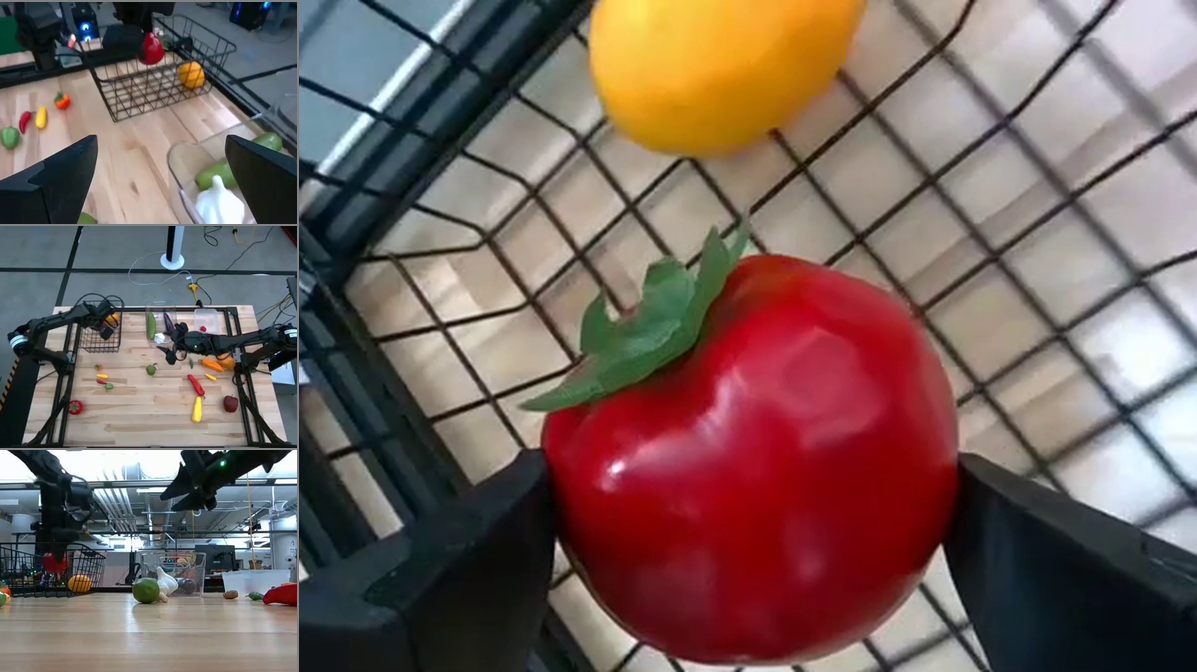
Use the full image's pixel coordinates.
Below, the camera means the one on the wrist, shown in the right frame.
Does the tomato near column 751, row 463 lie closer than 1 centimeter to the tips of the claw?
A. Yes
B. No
B.
